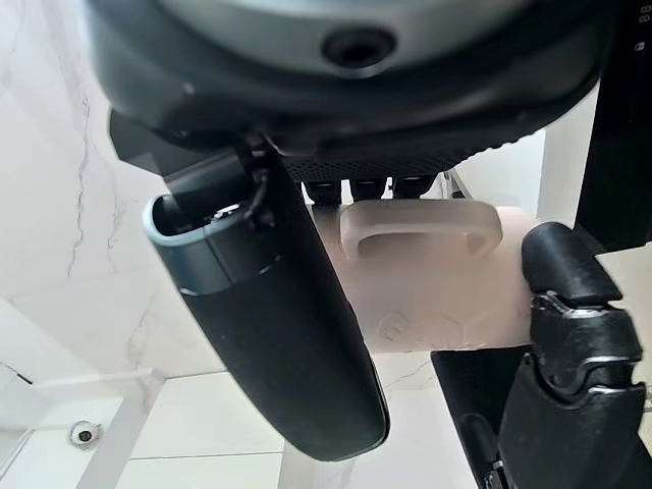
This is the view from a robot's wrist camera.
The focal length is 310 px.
- For this photo, is the point at <472, 205> or the point at <268, 146> closer to the camera? Tell me briefly.
- That's the point at <268, 146>.
- please estimate depth for the point at <618, 356>
Round it. Tell me briefly.
- It's 8 cm away.
- Estimate the distance from the camera to the point at <330, 385>. Round it. Tell me briefly.
- That's 8 cm.
